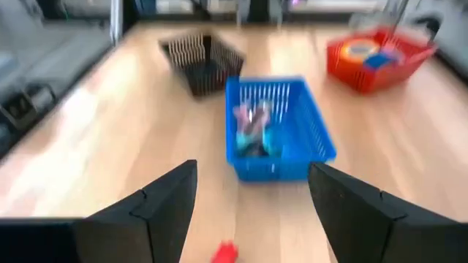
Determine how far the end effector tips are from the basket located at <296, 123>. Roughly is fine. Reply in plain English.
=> Close to 26 centimeters.
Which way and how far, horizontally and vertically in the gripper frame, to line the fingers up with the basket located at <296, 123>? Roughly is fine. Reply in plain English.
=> The gripper should go 8 centimeters to the right and 6 centimeters down.
